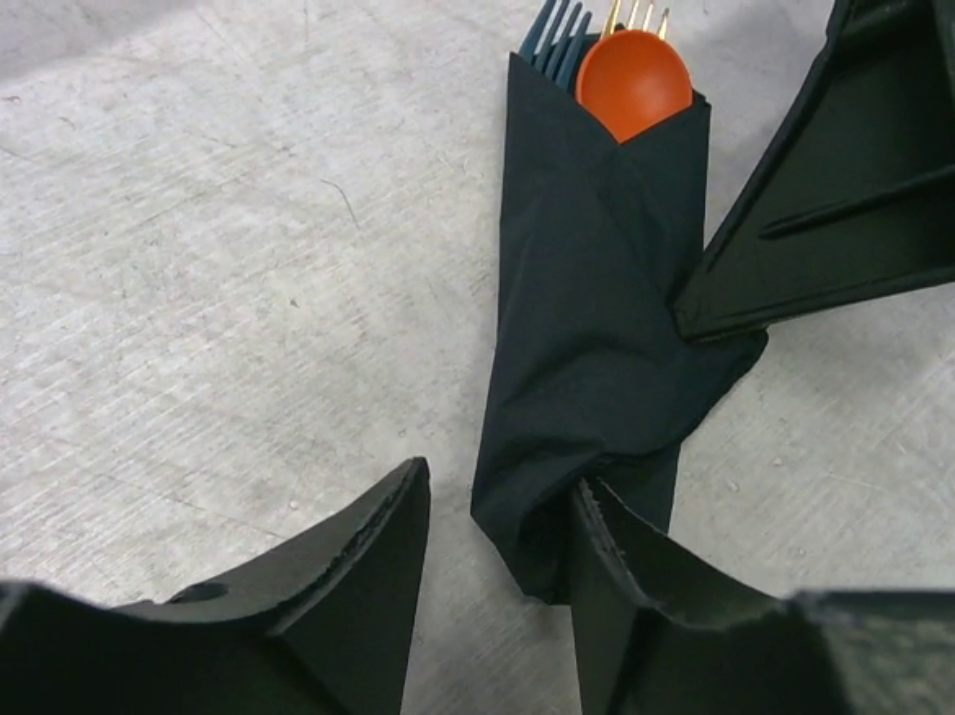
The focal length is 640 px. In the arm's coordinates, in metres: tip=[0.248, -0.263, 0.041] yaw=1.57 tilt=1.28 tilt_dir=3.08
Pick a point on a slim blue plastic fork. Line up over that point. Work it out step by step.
Slim blue plastic fork: at (552, 56)
Where the gripper would land: (491, 484)
Error right in the image ≈ 0.018 m
Error up in the image ≈ 0.154 m
Image right, in the arm's axes = (cos(yaw), sin(yaw)) = (cos(1.57), sin(1.57)) = (0.001, 1.000)
Image up, in the arm's axes = (-sin(yaw), cos(yaw)) = (-1.000, 0.001)
Move = error right × image right + error up × image up = 0.018 × (0.001, 1.000) + 0.154 × (-1.000, 0.001) = (-0.154, 0.018) m
Target = tip + move = (0.248, -0.263) + (-0.154, 0.018) = (0.094, -0.245) m
Distance to move = √((-0.154)² + 0.018²) = 0.155 m
Lined up before moving (within 0.02 m)? 0.155 ≥ 0.02, so no
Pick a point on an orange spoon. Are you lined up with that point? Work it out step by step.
Orange spoon: at (632, 80)
Where the gripper would land: (491, 484)
Error right in the image ≈ 0.044 m
Error up in the image ≈ 0.141 m
Image right, in the arm's axes = (cos(yaw), sin(yaw)) = (cos(1.57), sin(1.57)) = (0.001, 1.000)
Image up, in the arm's axes = (-sin(yaw), cos(yaw)) = (-1.000, 0.001)
Move = error right × image right + error up × image up = 0.044 × (0.001, 1.000) + 0.141 × (-1.000, 0.001) = (-0.141, 0.044) m
Target = tip + move = (0.248, -0.263) + (-0.141, 0.044) = (0.107, -0.219) m
Distance to move = √((-0.141)² + 0.044²) = 0.148 m
Lined up (within 0.02 m)? 0.148 ≥ 0.02, so no
